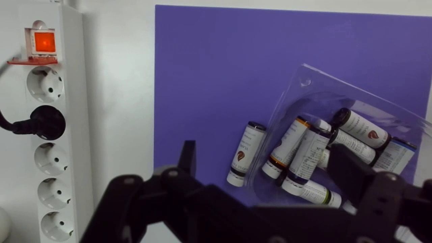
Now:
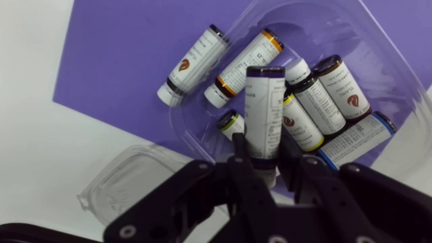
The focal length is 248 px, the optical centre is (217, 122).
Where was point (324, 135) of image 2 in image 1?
hidden
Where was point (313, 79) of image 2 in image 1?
[336, 131]
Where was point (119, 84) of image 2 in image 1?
hidden
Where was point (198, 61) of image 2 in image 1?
[250, 150]
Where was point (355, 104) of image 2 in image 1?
[376, 137]
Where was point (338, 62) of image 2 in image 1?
[348, 113]
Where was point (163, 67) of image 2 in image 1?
[223, 160]
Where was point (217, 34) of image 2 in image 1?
[255, 127]
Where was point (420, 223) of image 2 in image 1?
on the gripper
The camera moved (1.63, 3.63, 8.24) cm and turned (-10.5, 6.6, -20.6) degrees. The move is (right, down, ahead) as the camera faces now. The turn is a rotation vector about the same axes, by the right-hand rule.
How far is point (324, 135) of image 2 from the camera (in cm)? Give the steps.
Match in image 1: hidden, so can't triangulate
Estimated depth: about 23.4 cm
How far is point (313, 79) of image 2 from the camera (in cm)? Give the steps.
Match in image 1: (336, 131)
Lens distortion: small
Without the rotation = (336, 131) rotated by (10.5, -6.6, 20.6) degrees = (300, 121)
Shift in y = 121 - 79 = 42 px
Pixels from centre = 121 - 122 = -1 px
Depth = (focal length * move down - pixels from centre * move ahead) / shift = (248 * 3.63 - (-1) * 8.24) / 42 = (900.24 - (-8.24)) / 42 = 908.48 / 42 = 21.6 cm
